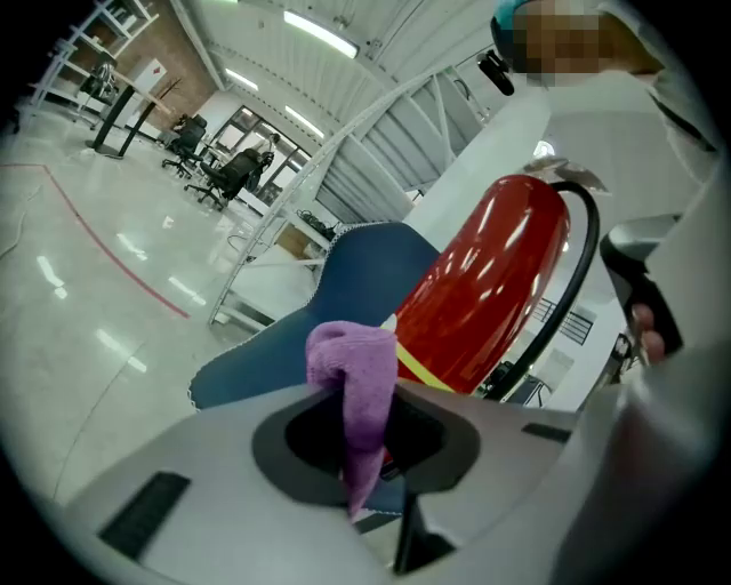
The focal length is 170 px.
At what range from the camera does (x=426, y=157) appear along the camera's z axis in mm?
870

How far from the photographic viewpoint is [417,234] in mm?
502

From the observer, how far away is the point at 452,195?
21.54 inches

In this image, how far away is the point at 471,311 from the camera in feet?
0.427

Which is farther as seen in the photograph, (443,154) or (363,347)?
(443,154)

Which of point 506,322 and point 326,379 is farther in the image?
point 506,322

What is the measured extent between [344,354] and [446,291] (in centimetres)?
11.0

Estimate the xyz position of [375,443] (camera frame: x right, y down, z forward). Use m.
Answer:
(0.008, 0.094, 0.087)

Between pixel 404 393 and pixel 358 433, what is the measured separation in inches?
1.55

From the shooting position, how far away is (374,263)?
1.425 feet

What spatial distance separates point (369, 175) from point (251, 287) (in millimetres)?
817

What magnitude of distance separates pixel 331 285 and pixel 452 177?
26.94 inches

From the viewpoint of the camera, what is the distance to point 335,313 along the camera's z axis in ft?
1.474

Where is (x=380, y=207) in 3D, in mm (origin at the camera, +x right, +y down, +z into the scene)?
(117, -555, 1043)

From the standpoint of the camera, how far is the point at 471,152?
609 mm

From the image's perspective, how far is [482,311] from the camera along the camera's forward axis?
125mm

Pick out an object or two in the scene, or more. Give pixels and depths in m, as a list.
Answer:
- cloth (355, 377): 0.084 m
- extinguisher (490, 286): 0.126 m

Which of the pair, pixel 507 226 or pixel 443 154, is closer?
pixel 507 226
